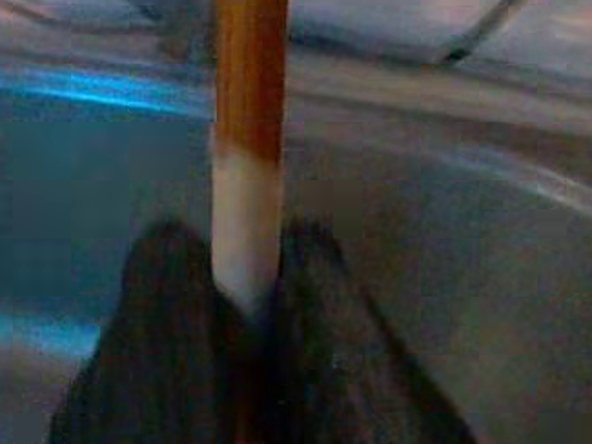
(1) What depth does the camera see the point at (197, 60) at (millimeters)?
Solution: 381 mm.
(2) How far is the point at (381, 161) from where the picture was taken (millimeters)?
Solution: 367 mm.
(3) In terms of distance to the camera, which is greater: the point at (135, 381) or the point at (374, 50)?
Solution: The point at (374, 50).
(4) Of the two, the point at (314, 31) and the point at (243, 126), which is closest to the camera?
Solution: The point at (243, 126).
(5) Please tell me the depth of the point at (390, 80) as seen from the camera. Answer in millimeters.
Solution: 422 mm.
